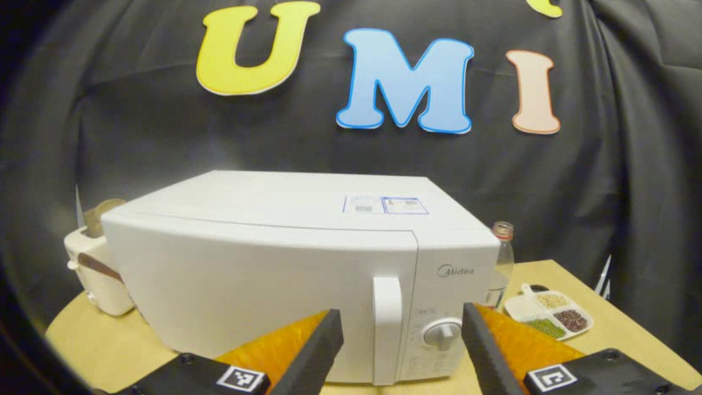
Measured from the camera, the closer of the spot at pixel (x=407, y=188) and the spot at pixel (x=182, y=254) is the spot at pixel (x=182, y=254).
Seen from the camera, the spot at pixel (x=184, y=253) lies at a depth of 22.6 cm.
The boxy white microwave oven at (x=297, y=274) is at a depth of 23.0 cm.
